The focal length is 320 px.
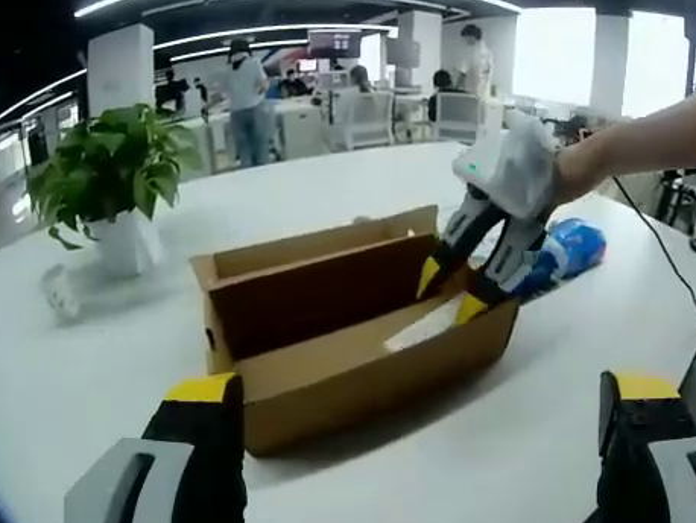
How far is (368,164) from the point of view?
39.07 inches

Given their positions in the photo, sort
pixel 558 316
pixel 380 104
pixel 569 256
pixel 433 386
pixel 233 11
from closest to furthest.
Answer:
pixel 433 386 → pixel 558 316 → pixel 569 256 → pixel 380 104 → pixel 233 11

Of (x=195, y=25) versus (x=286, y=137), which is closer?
(x=286, y=137)

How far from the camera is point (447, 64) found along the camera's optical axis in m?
5.60

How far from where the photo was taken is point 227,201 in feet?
2.63

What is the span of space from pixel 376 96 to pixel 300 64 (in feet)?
12.41

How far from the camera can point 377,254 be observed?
0.38 metres

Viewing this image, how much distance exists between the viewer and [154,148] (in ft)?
1.58

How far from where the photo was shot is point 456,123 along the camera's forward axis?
2861 millimetres

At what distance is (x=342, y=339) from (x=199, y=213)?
565 mm

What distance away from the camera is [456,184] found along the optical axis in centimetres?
80.3

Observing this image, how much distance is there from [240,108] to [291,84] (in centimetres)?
278.0

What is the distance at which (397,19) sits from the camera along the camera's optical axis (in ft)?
17.47

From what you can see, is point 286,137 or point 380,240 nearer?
point 380,240

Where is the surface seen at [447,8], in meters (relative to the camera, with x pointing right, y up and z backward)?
(1.705, 5.043, -4.737)

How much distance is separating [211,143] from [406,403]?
3.38 metres

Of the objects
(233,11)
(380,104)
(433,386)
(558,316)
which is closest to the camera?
(433,386)

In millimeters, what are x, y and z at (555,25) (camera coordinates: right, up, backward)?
(3219, 3955, -3418)

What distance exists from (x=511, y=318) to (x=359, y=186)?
0.60 metres

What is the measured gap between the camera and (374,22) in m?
5.65

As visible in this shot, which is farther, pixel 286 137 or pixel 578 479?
pixel 286 137

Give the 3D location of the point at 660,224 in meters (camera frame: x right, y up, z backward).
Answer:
(0.794, 0.082, -0.534)

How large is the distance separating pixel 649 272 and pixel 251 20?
6.93m
